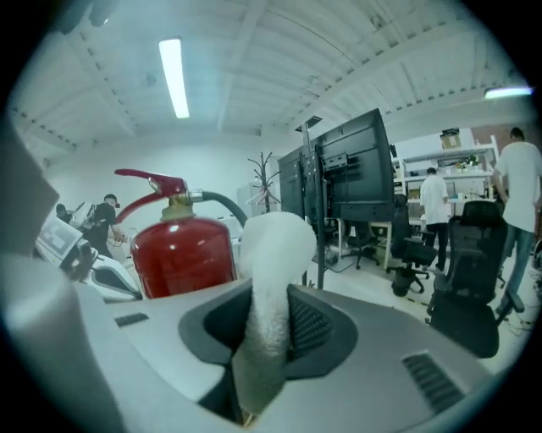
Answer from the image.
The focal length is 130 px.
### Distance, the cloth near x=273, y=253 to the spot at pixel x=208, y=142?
2.78 m.

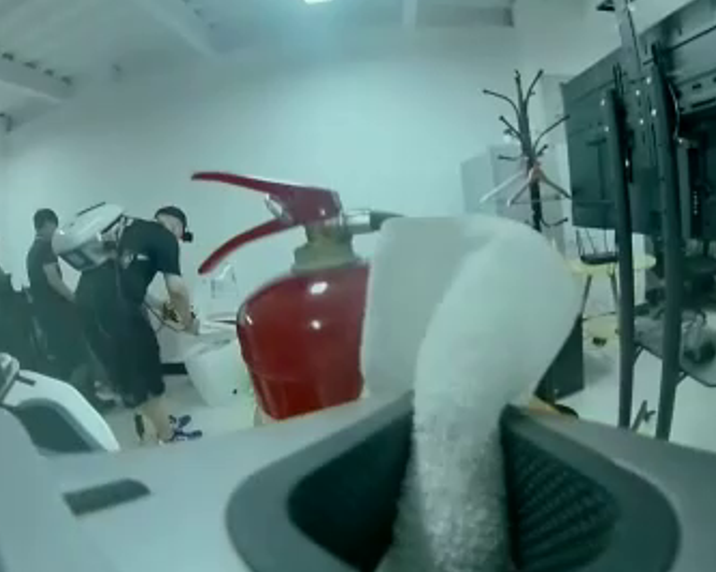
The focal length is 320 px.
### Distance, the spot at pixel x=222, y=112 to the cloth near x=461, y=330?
2.98 m.

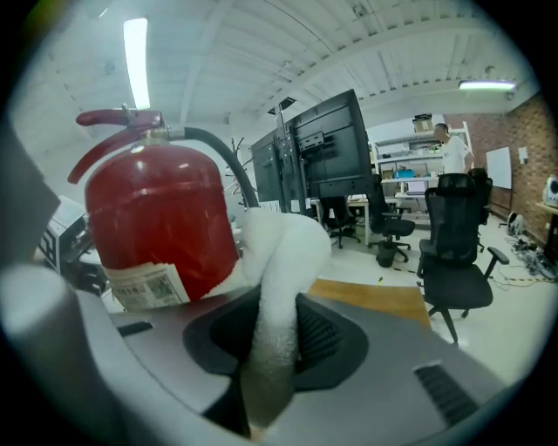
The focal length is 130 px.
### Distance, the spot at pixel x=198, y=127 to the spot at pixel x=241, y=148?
0.94 m.

